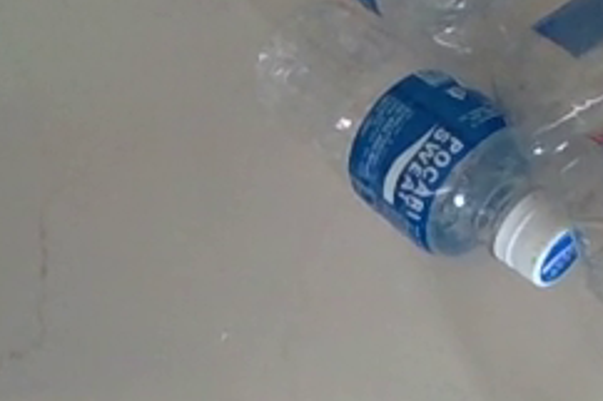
Which way should the white-capped bottle seen at (x=424, y=150) slide to get farther from the centre of the photo, left or right?
Right.
Were the photo reflected across its vertical midline, where would the white-capped bottle seen at (x=424, y=150) end up, left or right?
Left.
